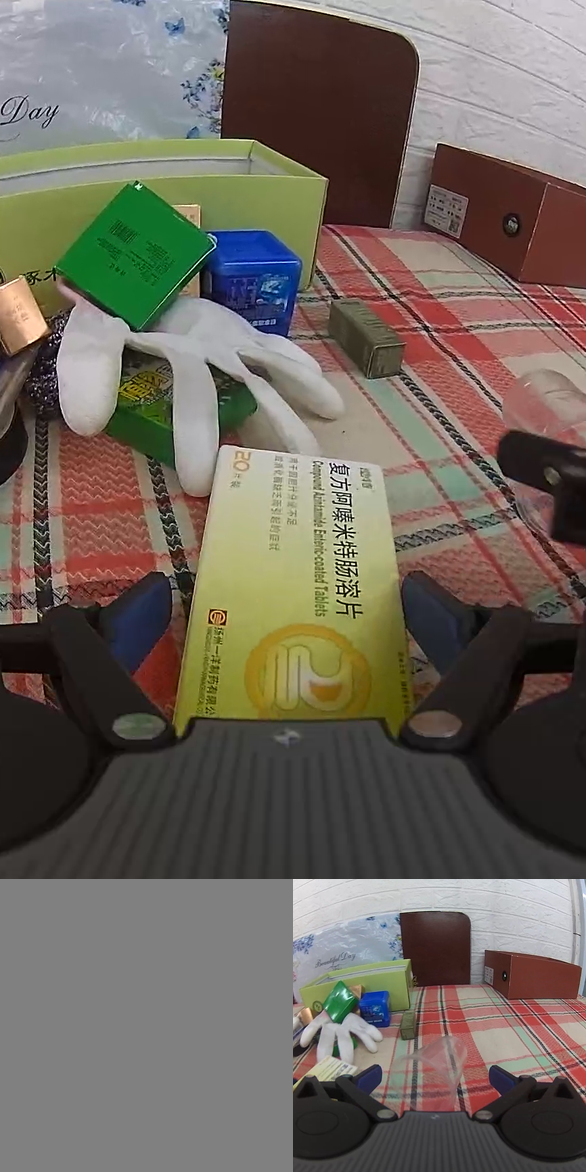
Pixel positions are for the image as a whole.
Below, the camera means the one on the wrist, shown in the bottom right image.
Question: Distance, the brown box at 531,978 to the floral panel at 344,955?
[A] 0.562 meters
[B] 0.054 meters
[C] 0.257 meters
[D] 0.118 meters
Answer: A

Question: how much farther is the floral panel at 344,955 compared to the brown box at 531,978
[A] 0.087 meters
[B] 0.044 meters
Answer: A

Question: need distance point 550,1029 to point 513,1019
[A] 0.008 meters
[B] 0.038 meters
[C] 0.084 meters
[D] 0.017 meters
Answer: C

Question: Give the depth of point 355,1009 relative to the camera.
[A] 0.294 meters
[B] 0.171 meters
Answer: A

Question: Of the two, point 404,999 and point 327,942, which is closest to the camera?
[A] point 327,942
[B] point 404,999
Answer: B

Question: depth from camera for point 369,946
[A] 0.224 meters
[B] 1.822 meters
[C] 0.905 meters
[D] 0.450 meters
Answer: D

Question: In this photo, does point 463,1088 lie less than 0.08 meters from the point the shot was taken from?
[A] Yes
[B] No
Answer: B

